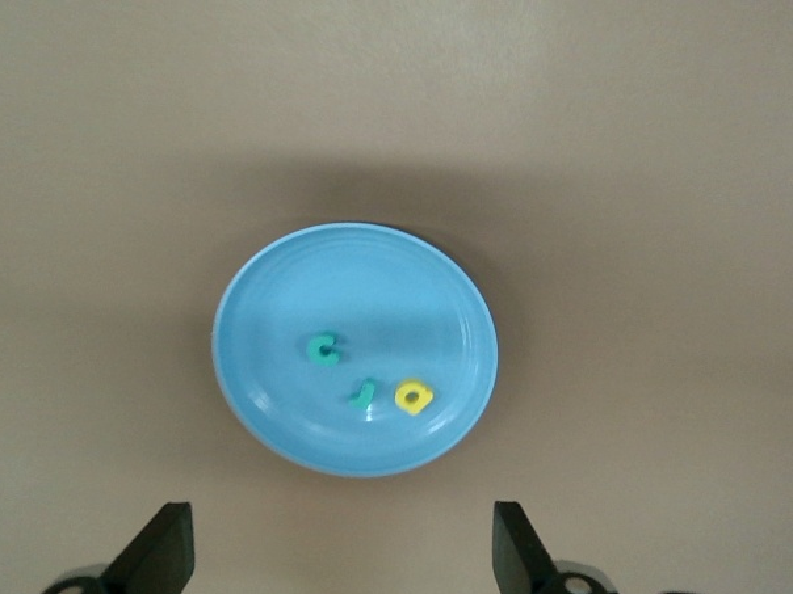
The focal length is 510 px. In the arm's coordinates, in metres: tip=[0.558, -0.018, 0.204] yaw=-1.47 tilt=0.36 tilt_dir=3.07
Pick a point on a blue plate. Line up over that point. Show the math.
Blue plate: at (344, 311)
Spot straight below the gripper: (380, 280)
Gap right in the image ≈ -0.025 m
Gap up in the image ≈ -0.024 m
Image right, in the arm's axes = (cos(yaw), sin(yaw)) = (cos(-1.47), sin(-1.47)) = (0.101, -0.995)
Image up, in the arm's axes = (-sin(yaw), cos(yaw)) = (0.995, 0.101)
Move = gap right × image right + gap up × image up = -0.025 × (0.101, -0.995) + (-0.024) × (0.995, 0.101) = (-0.026, 0.022) m
Goal = tip + move = (0.558, -0.018) + (-0.026, 0.022) = (0.532, 0.004) m
Distance to move = √((-0.026)² + 0.022²) = 0.034 m
Already lined up (within 0.02 m)? 0.034 ≥ 0.02, so no
